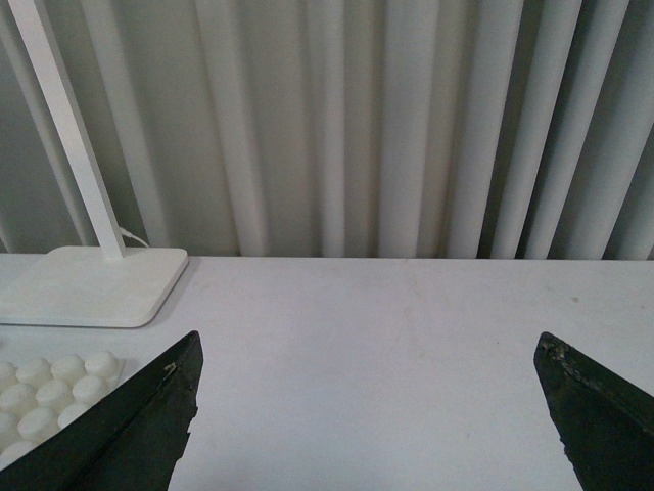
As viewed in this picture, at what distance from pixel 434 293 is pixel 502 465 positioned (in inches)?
9.43

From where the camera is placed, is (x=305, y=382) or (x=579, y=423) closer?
(x=579, y=423)

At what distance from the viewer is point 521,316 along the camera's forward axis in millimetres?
488

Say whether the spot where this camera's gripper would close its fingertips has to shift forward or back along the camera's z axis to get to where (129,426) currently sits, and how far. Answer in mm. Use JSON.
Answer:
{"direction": "back", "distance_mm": 31}

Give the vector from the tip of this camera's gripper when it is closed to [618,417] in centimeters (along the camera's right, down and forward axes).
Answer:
(4.6, 0.8, -2.6)

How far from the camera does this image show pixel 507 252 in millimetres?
621

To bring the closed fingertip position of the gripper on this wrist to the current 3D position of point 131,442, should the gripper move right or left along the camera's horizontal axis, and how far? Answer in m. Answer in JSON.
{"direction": "left", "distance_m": 0.042}

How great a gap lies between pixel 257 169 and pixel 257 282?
16.6 centimetres

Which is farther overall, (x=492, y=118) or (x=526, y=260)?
(x=526, y=260)

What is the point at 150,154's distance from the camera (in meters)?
0.597

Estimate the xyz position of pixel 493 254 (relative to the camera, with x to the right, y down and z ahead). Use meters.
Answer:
(0.260, 0.006, 0.637)

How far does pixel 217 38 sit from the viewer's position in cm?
49.5

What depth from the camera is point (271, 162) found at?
605mm

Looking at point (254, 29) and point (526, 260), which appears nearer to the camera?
point (254, 29)

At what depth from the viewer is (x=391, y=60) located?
50.2 cm

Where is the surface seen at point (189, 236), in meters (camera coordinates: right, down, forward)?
(-0.233, -0.023, 0.687)

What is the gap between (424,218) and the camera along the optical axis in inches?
24.69

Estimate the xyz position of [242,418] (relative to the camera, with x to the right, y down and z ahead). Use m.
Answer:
(-0.077, 0.154, 0.370)

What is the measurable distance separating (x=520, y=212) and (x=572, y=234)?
105 millimetres

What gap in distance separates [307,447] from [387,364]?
124 millimetres

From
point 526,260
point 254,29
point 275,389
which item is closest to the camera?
point 275,389

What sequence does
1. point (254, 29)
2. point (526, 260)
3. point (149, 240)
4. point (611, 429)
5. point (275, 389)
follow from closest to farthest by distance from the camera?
point (611, 429)
point (275, 389)
point (254, 29)
point (526, 260)
point (149, 240)

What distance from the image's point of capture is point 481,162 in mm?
552

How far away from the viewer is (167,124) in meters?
0.582

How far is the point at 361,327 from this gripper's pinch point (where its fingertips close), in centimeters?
38.3

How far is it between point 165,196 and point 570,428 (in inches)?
25.07

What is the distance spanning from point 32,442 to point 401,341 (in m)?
0.351
